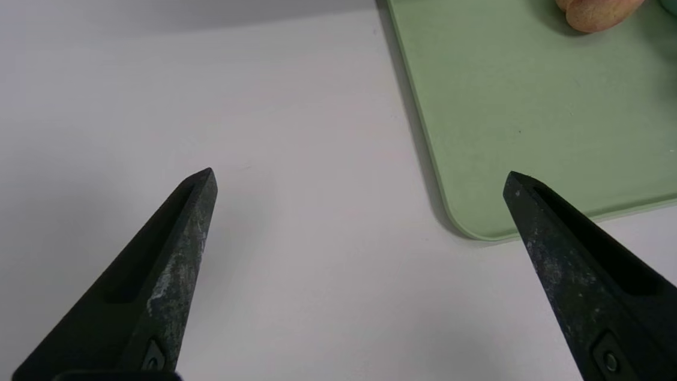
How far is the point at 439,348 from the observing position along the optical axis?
28.2 cm

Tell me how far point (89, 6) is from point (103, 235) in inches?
7.88

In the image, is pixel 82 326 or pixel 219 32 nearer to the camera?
pixel 82 326

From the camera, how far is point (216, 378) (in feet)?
0.856

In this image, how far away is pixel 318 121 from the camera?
12.60 inches

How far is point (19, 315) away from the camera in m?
0.258

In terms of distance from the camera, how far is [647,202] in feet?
1.085

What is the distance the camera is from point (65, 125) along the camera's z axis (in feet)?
0.974

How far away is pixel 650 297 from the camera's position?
0.252ft

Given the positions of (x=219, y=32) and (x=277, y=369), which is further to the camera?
(x=219, y=32)

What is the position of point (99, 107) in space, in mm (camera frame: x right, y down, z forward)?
(-190, -66, 304)

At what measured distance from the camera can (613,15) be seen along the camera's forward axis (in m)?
0.328

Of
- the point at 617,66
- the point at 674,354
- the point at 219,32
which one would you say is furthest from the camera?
the point at 617,66

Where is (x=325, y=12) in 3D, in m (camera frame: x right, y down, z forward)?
(-0.012, -0.160, 0.350)

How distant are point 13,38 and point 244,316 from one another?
295 millimetres

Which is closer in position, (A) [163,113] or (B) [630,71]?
(A) [163,113]

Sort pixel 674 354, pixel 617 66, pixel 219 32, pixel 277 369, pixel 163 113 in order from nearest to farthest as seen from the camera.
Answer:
pixel 674 354, pixel 277 369, pixel 163 113, pixel 219 32, pixel 617 66

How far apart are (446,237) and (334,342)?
0.385 ft

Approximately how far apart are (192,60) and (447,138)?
0.733 ft

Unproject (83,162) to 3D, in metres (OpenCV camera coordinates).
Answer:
(-0.195, -0.021, 0.290)

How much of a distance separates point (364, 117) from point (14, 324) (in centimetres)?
29.5

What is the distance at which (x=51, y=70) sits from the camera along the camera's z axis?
307 millimetres

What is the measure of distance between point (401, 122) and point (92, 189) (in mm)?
249
